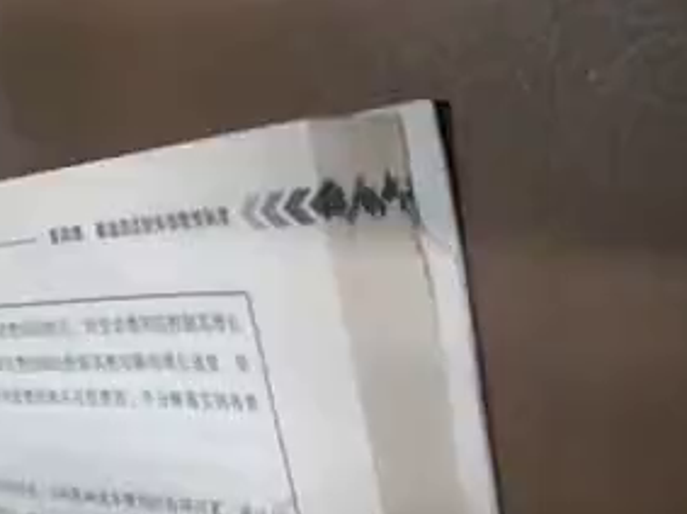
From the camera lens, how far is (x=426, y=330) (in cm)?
12.7

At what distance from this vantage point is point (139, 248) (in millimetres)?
152

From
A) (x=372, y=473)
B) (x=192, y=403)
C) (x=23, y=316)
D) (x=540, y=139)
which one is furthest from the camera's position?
(x=23, y=316)

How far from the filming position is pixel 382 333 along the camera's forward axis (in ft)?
0.420

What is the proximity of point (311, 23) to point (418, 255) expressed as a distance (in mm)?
36

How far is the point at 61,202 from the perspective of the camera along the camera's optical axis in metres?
0.163

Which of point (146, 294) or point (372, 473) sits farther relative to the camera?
point (146, 294)

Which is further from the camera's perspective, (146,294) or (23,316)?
(23,316)

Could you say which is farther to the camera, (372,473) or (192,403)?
(192,403)

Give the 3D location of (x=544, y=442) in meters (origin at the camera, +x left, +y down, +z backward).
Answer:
(-0.026, 0.024, -0.118)

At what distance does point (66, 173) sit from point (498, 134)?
0.079 m

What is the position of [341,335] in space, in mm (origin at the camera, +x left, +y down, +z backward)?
(0, 11, -129)

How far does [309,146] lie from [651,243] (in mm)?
47

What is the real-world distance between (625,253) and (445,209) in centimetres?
2.6

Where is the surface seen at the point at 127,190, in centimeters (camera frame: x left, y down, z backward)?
(3.4, -1.0, -15.2)

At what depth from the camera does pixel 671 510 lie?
0.348ft

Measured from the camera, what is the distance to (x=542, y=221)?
0.113m

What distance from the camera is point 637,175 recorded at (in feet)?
0.337

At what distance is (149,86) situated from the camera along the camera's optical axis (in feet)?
0.550

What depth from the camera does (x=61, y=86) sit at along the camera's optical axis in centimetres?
19.0

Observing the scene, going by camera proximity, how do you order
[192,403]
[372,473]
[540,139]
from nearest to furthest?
[540,139] < [372,473] < [192,403]

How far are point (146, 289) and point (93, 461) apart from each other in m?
0.040

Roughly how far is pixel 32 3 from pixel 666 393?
5.72 inches
